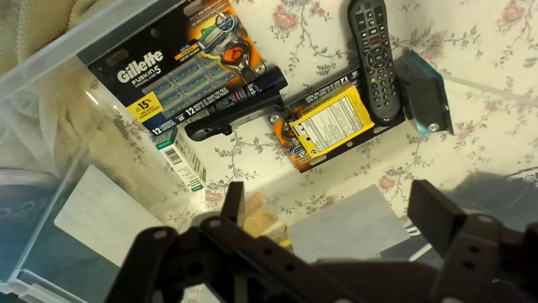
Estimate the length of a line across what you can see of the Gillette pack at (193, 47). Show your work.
Actual size ≈ 20.0 cm
Edge pixels: (114, 96), (239, 20)
Size in pixels = √((239 - 114)² + (96 - 20)²) = 146 px
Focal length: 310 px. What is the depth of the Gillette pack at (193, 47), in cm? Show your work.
Depth = focal length · actual size / size in pixels = 310 · 20.0 / 146 = 42.5 cm
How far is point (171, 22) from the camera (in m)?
0.39
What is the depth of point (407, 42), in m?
0.46
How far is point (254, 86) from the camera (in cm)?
44.2
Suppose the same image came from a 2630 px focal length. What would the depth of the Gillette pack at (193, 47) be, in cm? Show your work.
Depth = focal length · actual size / size in pixels = 2630 · 20.0 / 146 = 360.3 cm
